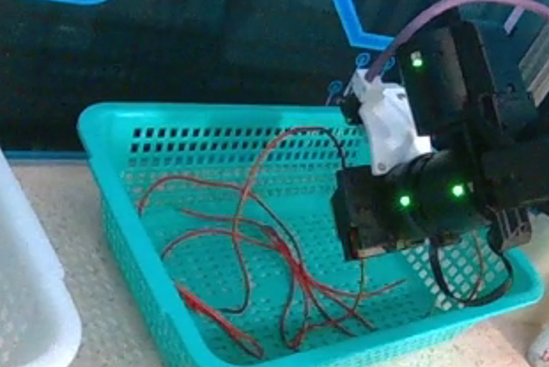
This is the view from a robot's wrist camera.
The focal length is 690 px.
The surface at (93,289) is 0.0 centimetres above the work surface.
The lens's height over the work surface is 43.2 centimetres.
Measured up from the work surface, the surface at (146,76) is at 7.6 centimetres.
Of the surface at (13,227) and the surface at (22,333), the surface at (13,227) is higher.
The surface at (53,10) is 13.1 centimetres above the work surface.
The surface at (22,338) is 8.0 centimetres above the work surface.
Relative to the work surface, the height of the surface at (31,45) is 9.7 centimetres.
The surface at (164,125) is 9.4 centimetres above the work surface.
